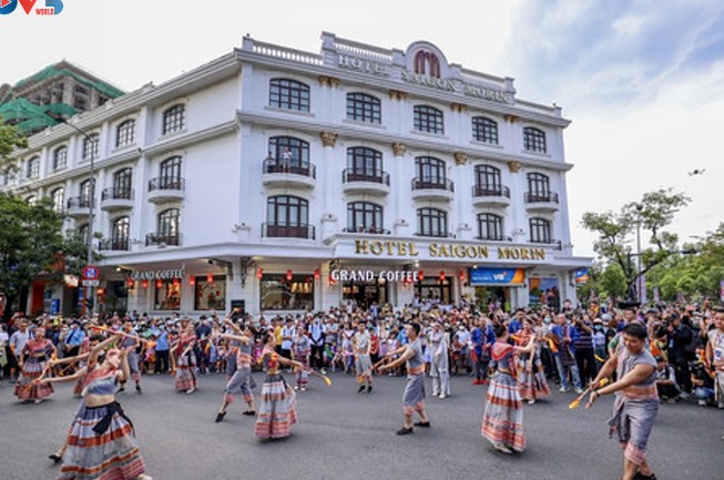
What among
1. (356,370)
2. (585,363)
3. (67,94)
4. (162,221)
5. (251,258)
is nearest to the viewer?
(585,363)

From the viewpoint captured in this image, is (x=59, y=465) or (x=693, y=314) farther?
(x=693, y=314)

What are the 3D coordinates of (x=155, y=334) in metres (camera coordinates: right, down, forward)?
(-7.50, 3.43, 14.96)

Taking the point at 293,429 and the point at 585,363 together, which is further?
the point at 585,363

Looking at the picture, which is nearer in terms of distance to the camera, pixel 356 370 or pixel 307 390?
pixel 307 390

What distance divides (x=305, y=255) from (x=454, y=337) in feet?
31.3

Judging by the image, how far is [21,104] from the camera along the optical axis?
41.4 metres

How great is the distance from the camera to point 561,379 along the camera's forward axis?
35.2 ft

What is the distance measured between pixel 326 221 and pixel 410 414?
1636 centimetres

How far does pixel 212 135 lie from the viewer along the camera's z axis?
75.8 feet

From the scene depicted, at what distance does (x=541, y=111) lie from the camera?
30.9 metres

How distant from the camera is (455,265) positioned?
25080mm

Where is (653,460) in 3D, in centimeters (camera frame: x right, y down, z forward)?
(409, 310, 579)

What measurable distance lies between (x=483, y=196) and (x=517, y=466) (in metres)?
22.6

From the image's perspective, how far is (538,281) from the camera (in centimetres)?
2787

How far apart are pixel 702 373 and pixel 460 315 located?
787 cm

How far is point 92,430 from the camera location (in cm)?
474

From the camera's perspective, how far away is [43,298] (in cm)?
2954

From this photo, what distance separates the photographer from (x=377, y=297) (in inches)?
943

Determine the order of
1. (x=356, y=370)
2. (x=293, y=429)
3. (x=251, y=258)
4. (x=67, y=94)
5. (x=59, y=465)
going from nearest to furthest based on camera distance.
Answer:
1. (x=59, y=465)
2. (x=293, y=429)
3. (x=356, y=370)
4. (x=251, y=258)
5. (x=67, y=94)

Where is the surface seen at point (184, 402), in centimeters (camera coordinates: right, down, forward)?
(-421, 387, 976)

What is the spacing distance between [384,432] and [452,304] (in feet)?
59.7

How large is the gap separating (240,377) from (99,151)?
26.1 m
